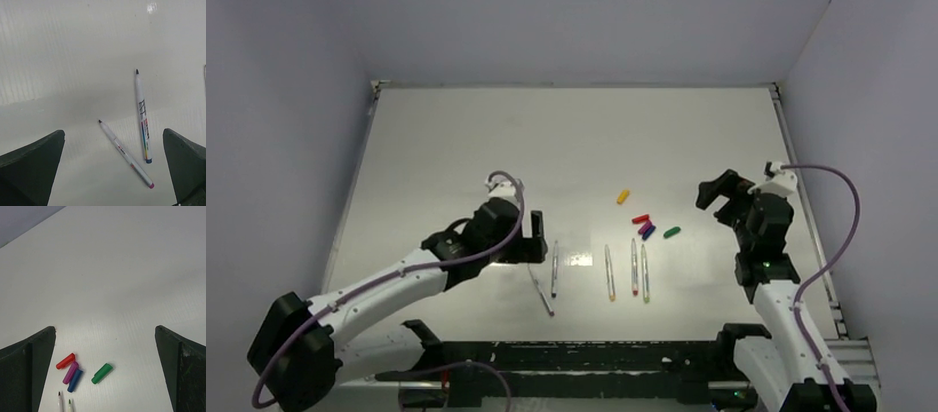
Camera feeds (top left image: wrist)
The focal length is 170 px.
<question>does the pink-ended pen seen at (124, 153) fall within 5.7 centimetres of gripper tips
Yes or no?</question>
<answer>no</answer>
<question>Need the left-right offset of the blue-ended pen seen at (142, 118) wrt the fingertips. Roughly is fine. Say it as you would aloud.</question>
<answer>four centimetres right</answer>
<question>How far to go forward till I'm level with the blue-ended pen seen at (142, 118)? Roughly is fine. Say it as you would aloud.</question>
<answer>six centimetres</answer>
